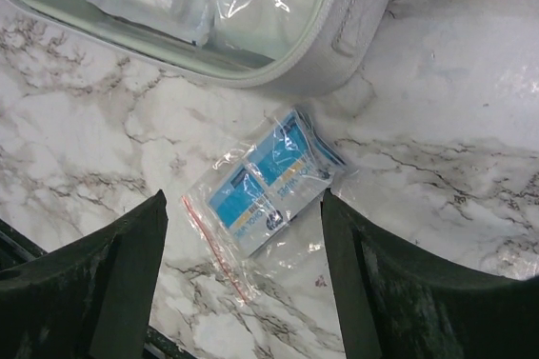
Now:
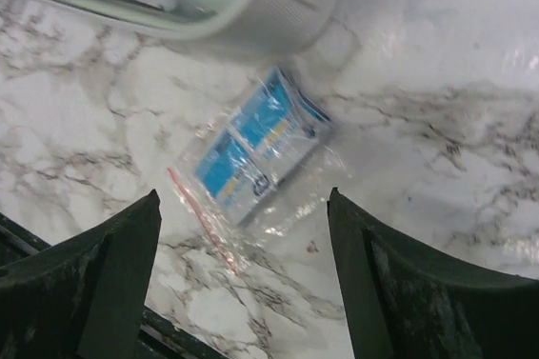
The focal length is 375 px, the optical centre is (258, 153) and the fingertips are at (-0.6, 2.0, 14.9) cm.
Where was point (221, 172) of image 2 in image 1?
[235, 205]
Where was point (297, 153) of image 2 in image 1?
[311, 193]
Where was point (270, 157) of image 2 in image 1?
[285, 194]
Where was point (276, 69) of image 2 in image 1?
[294, 111]
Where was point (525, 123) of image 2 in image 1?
[529, 180]
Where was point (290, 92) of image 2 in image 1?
[306, 134]
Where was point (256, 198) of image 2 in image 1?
[269, 232]
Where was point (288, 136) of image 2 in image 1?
[302, 176]
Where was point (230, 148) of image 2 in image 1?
[246, 182]
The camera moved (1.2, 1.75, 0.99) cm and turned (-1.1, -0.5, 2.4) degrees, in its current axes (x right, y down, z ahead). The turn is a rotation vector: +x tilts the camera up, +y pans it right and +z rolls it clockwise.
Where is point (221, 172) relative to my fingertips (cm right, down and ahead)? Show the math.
Same point in image 1: (235, 205)
Lens distortion: small
With the camera's turn undone = (235, 205) rotated by (1.1, 0.5, -2.4) degrees = (240, 199)
Disparity in y = 199 - 172 = 27 px
Pixels from centre = 199 - 153 = 46 px
Depth = (focal length * move down - pixels from centre * move ahead) / disparity = (375 * 1.75 - 46 * 0.99) / 27 = (656.25 - 45.54) / 27 = 610.71 / 27 = 22.6 cm
Right of the camera = (x - centre x) * depth / focal length = (221 - 258) * 22.6 / 375 = -2.2 cm
Down from the camera = (y - centre y) * depth / focal length = (172 - 153) * 22.6 / 375 = 1.1 cm
Offset = (right, down, depth) - fingertips = (-2.2, 1.1, 22.6) - (-0.6, 2.0, 14.9) = (-1.6, -0.9, 7.7) cm
Would closing now pinch that exact spot? no
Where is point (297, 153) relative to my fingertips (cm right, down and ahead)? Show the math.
Same point in image 1: (311, 193)
Lens distortion: small
With the camera's turn undone = (311, 193) rotated by (1.1, 0.5, -2.4) degrees = (316, 183)
Disparity in y = 183 - 153 = 30 px
Pixels from centre = 183 - 153 = 30 px
Depth = (focal length * move down - pixels from centre * move ahead) / disparity = (375 * 1.75 - 30 * 0.99) / 30 = (656.25 - 29.7) / 30 = 626.55 / 30 = 20.9 cm
Right of the camera = (x - centre x) * depth / focal length = (297 - 258) * 20.9 / 375 = 2.2 cm
Down from the camera = (y - centre y) * depth / focal length = (153 - 153) * 20.9 / 375 = 0.0 cm
Offset = (right, down, depth) - fingertips = (2.2, 0.0, 20.9) - (-0.6, 2.0, 14.9) = (2.8, -2.0, 6.0) cm
Would closing now pinch that exact spot? no
